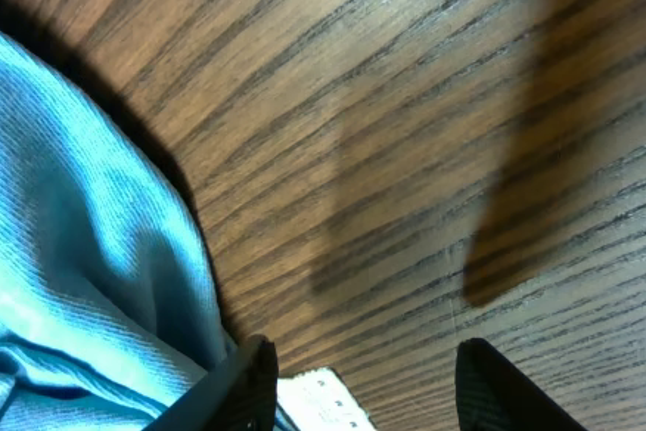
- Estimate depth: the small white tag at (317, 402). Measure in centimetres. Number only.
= 13.5
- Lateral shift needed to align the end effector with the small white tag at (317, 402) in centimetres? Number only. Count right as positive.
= -1.3
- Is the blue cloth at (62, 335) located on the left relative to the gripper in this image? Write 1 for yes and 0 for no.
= 1
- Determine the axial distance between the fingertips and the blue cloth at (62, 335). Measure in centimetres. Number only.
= 0.5
